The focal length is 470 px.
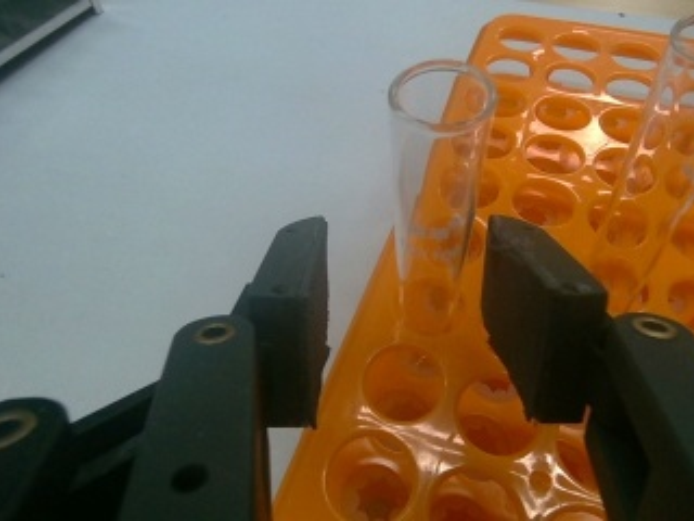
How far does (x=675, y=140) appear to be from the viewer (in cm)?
8.0

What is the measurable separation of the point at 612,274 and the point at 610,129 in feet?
0.22

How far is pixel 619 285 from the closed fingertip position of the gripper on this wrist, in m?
0.06

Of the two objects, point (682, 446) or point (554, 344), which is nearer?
point (682, 446)

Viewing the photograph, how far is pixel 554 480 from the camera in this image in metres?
0.10

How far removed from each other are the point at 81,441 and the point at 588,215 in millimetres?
134

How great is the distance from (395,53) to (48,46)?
222 mm

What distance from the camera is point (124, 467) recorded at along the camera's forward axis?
0.06m

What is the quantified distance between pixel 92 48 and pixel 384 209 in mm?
230

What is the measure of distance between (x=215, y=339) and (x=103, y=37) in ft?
1.04

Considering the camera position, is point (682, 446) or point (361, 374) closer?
point (682, 446)

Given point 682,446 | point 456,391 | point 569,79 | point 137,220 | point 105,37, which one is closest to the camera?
point 682,446

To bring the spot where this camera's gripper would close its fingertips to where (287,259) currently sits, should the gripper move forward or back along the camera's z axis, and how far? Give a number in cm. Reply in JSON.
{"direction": "back", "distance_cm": 2.5}

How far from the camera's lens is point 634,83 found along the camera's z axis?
0.17 m

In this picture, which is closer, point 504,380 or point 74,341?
point 504,380

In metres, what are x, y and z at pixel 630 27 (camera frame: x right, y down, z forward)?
(0.170, -0.140, 0.272)

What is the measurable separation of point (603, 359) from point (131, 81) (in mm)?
292

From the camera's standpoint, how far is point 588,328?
0.233 feet

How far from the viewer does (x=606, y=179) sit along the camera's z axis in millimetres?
147

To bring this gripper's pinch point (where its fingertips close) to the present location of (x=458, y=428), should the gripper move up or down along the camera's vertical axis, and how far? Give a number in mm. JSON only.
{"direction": "down", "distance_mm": 31}

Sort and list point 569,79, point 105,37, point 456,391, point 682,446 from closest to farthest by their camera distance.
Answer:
point 682,446
point 456,391
point 569,79
point 105,37

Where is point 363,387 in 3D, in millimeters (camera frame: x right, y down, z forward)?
(4, 30, 111)

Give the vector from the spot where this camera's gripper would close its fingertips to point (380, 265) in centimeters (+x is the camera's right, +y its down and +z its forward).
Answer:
(-0.5, -0.5, 2.1)

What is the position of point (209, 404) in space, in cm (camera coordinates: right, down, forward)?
(-1.7, 1.8, 5.9)

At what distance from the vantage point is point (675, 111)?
0.250 feet

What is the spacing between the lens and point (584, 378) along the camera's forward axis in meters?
0.07

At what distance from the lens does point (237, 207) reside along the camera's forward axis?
0.21m
